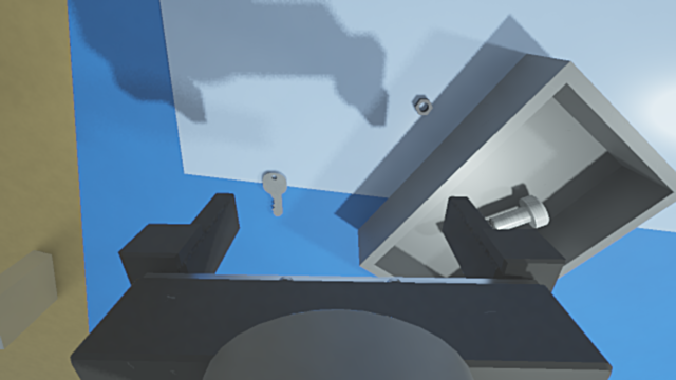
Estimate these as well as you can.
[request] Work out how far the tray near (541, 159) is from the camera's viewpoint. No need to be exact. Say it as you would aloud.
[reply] two hundred twelve millimetres
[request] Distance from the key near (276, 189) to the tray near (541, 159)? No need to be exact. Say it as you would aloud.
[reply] one hundred ninety-one millimetres
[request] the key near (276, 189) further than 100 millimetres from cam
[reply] yes
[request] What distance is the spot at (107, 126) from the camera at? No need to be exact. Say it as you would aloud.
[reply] two hundred thirteen millimetres
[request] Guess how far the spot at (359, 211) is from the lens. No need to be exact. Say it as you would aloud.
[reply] two hundred forty-two millimetres
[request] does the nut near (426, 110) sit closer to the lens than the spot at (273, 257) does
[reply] yes
